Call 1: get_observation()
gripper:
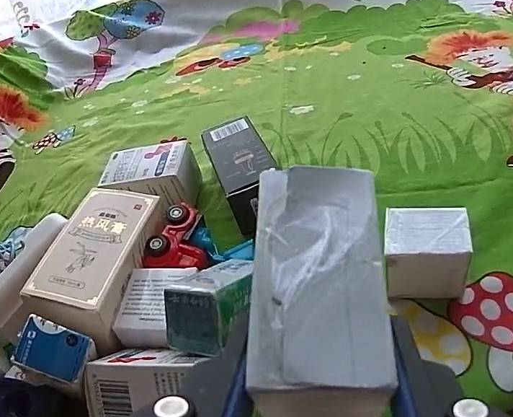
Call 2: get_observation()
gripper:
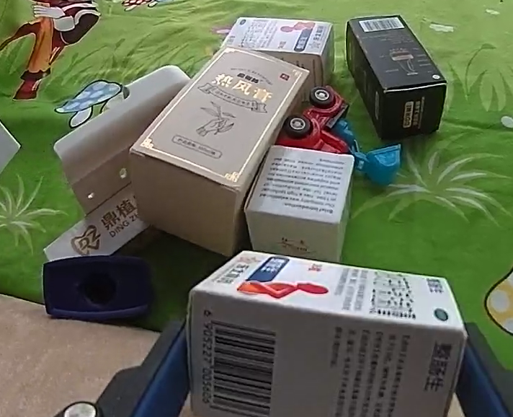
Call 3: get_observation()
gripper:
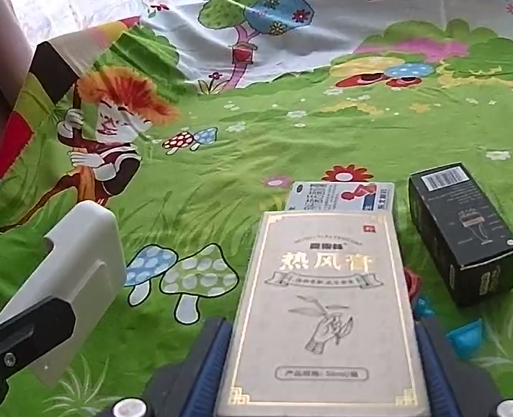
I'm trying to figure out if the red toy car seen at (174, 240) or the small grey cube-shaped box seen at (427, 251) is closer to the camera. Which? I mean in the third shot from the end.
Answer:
the small grey cube-shaped box
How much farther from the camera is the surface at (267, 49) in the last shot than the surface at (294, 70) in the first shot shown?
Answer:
11.5 cm
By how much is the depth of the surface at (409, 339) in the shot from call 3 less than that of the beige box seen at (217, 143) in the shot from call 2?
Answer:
8.1 cm
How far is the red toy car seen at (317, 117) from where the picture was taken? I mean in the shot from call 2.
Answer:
22.9 cm
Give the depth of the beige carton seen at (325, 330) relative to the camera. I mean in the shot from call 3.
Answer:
11.2 cm
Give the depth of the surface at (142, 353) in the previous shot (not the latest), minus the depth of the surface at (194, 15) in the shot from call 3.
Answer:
-47.4 cm
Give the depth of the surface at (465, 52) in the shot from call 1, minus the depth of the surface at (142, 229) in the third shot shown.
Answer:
5.8 cm
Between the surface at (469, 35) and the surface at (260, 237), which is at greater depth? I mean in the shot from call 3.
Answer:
the surface at (469, 35)
